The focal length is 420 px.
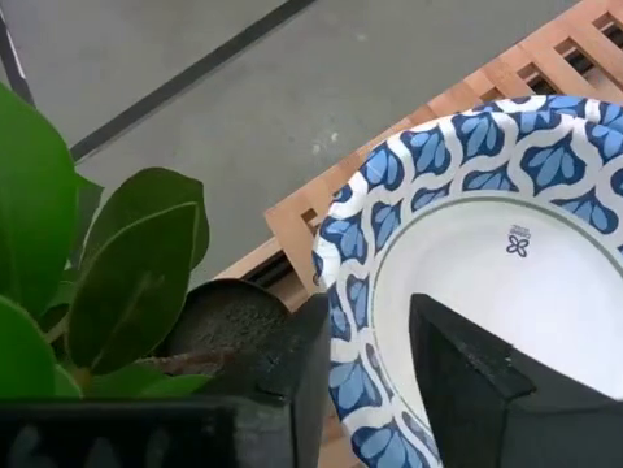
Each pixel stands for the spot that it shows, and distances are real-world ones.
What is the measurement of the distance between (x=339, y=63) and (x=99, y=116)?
2.880 ft

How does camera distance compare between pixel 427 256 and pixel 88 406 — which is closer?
pixel 88 406

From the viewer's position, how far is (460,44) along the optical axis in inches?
50.14

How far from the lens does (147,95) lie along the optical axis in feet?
4.938

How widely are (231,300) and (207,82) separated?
4.195 feet

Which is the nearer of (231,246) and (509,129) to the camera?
(509,129)

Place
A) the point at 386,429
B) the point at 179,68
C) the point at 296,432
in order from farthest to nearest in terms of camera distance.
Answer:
the point at 179,68 → the point at 386,429 → the point at 296,432

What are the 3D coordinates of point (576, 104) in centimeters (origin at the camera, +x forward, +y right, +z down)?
(19.1, 12.5, -6.1)

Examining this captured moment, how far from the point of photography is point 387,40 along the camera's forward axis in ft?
4.382

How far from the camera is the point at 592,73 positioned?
0.794 feet

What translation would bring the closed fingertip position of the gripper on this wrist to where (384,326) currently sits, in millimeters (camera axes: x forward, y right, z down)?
(82, 18, 22)

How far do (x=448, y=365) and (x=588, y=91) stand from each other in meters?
0.228

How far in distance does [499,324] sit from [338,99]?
1215 mm

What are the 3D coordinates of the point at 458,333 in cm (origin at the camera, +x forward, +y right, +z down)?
(7.9, 2.8, 1.9)

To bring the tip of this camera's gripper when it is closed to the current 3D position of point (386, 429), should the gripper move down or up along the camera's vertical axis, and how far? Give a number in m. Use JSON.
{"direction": "down", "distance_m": 0.052}

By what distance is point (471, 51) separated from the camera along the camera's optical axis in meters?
1.259

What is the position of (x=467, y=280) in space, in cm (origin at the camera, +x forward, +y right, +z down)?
(21.1, 8.0, 2.4)

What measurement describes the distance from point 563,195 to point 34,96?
6.294ft

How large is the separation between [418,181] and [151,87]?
5.003 ft

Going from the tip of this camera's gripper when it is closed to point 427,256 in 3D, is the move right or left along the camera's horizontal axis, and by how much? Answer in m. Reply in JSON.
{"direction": "right", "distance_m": 0.043}

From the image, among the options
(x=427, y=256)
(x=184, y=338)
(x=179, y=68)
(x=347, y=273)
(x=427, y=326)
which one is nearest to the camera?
(x=427, y=326)

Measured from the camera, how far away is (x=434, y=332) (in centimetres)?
8.3

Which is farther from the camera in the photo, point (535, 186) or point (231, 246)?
point (231, 246)

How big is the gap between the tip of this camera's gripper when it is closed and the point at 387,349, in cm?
8.5

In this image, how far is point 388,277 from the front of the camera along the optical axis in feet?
0.657

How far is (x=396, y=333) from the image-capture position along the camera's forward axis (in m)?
0.191

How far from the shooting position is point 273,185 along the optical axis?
4.276ft
